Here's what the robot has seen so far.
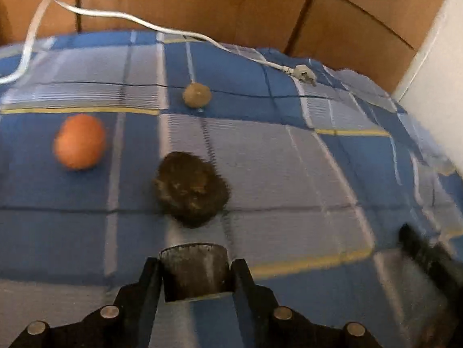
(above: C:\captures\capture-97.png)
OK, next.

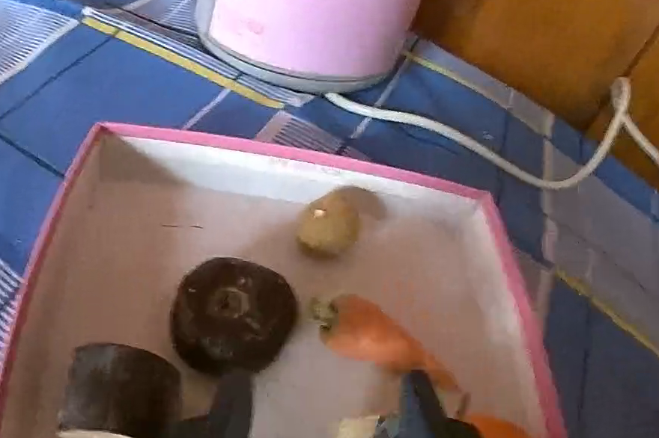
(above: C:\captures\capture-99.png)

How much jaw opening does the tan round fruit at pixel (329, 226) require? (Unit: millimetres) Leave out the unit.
28
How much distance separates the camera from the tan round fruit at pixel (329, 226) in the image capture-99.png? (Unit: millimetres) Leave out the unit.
188
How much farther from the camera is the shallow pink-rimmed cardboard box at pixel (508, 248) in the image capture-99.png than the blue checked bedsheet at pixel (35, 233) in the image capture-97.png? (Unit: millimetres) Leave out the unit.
67
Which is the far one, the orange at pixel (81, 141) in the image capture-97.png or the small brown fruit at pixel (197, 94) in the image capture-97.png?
small brown fruit
